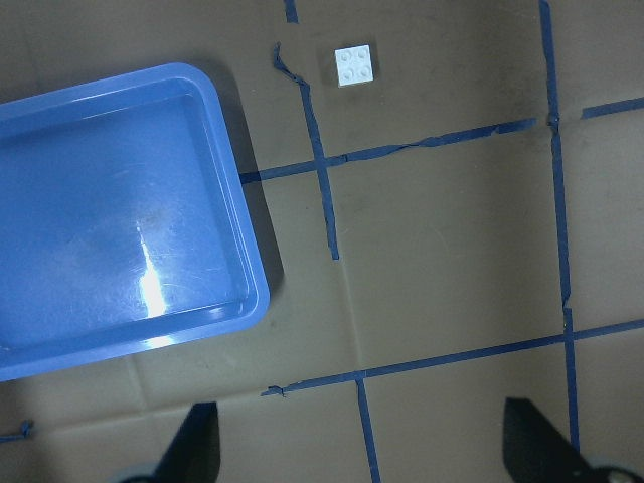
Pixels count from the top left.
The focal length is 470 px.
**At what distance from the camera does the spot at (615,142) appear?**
46.8 centimeters

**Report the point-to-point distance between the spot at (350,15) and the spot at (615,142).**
29.2 centimeters

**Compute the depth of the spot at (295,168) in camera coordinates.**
46.9 centimeters

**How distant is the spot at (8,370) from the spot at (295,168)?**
36.7 centimeters

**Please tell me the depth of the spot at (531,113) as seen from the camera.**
46.1 centimeters

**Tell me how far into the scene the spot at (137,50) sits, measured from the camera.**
44.4 centimeters

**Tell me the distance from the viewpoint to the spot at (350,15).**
43.8 centimeters

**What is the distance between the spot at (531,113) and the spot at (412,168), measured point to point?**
12.8 centimeters

